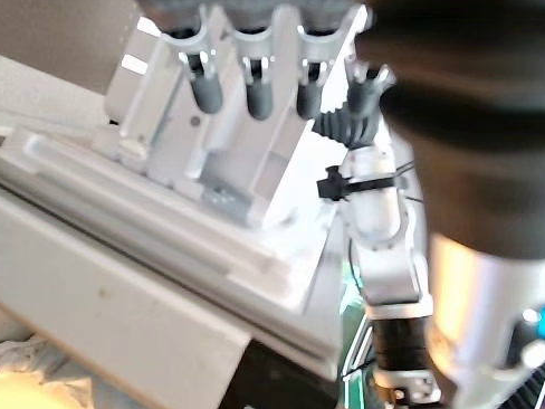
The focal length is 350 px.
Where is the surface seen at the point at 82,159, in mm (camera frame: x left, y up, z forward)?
(152, 36, 294)

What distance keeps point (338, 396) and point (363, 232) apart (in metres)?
0.233

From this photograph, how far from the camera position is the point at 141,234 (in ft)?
0.792

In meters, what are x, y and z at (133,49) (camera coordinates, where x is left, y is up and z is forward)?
(0.134, 0.149, 0.353)

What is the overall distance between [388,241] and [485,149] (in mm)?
330

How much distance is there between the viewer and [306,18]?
164 millimetres

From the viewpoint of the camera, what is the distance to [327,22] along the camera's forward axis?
163mm

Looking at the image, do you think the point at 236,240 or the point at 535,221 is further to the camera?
the point at 236,240

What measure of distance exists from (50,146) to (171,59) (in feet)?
0.398

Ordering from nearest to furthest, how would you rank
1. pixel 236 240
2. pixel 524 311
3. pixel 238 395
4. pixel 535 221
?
pixel 535 221, pixel 524 311, pixel 238 395, pixel 236 240

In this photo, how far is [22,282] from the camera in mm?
222

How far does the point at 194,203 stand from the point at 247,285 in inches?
3.67

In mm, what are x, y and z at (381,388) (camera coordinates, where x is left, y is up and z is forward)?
(-124, -210, 386)

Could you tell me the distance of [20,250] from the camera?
225 mm

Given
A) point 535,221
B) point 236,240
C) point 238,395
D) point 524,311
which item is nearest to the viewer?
point 535,221

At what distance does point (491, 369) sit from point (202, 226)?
0.190m

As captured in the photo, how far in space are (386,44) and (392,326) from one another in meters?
0.382

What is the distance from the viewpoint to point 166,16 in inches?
3.99

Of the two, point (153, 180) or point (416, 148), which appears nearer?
point (416, 148)

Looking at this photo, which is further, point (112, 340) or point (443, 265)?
point (112, 340)

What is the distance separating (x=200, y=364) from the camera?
18.8 centimetres

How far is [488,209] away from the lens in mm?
76

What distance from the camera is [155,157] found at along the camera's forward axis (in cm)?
31.8
